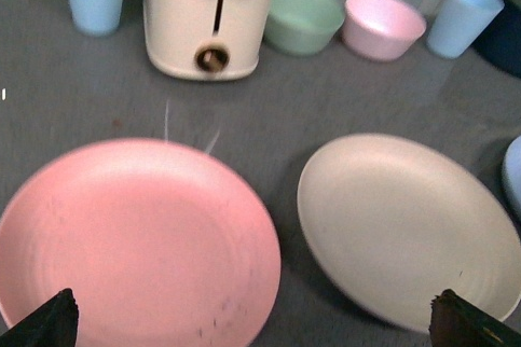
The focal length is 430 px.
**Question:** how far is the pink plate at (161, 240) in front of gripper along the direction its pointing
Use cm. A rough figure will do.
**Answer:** 24 cm.

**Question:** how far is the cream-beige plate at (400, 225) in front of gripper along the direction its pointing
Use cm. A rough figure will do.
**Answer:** 28 cm.

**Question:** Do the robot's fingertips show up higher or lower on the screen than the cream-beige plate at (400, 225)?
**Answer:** Lower.

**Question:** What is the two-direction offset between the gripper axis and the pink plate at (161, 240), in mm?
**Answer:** Left: 54 mm, then down: 136 mm.

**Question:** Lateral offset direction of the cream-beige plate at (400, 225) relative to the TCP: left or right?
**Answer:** Right.

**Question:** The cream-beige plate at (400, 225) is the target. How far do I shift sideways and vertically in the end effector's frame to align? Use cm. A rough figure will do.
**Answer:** Right: 17 cm, then down: 15 cm.

